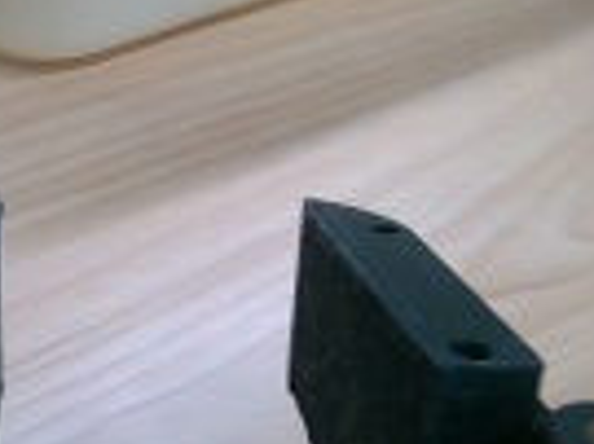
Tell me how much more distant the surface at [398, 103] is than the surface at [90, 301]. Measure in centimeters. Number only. 5.8
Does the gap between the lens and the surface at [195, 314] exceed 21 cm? No.
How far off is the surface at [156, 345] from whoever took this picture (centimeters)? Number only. 15.6
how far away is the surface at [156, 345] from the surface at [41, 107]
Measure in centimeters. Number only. 6.1
